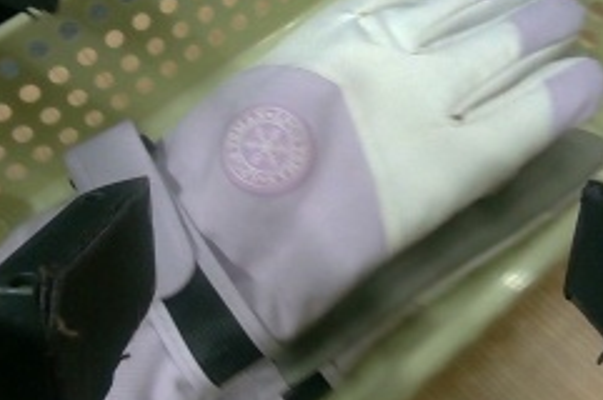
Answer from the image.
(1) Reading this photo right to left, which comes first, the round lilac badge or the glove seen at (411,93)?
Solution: the glove
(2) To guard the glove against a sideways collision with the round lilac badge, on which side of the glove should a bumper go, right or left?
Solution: left
